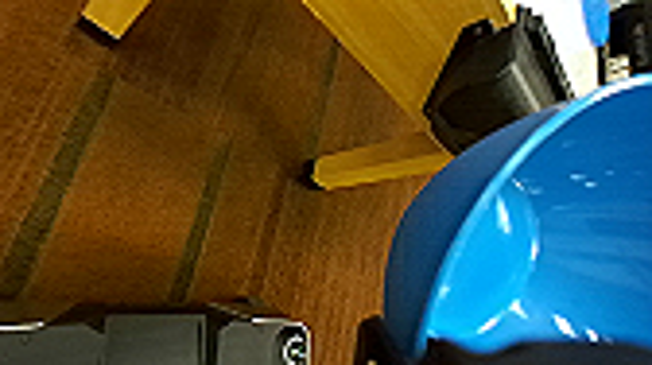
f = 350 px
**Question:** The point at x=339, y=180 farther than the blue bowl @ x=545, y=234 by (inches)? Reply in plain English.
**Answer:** Roughly 35.6 inches farther from the camera.

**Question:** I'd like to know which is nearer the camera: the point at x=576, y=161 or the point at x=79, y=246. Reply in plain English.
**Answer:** Looks like the point at x=576, y=161.

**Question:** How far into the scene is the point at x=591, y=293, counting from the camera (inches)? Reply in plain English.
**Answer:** It's about 6.9 inches away.

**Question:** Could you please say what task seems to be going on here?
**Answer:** Possibly moving a blue container

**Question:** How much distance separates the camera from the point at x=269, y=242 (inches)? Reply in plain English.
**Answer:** It's about 42.0 inches away.

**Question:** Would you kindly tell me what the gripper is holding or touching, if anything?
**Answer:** The gripper seems to be touching or holding a shiny blue, bowl-like object, though its grip isn't fully visible.

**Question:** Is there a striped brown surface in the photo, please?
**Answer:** Yes, there is.

